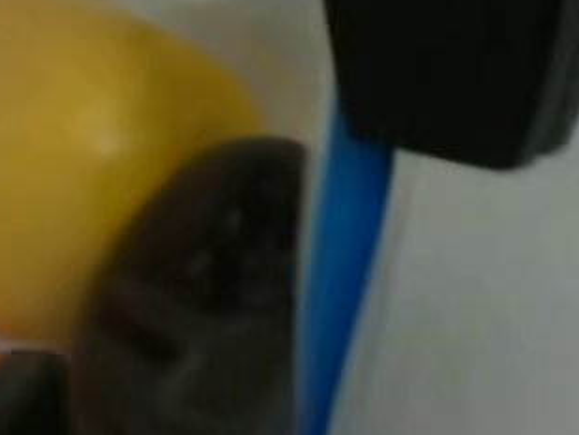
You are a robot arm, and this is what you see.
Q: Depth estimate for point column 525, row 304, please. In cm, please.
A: 23.0 cm.
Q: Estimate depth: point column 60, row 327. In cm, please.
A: The camera is 22.0 cm from point column 60, row 327.
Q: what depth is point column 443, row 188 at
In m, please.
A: 0.245 m or so.
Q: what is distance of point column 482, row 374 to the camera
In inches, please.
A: 9.1 in, roughly.
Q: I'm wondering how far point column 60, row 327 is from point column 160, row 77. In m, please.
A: Roughly 0.051 m.
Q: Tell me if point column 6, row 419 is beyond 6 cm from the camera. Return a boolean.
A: True
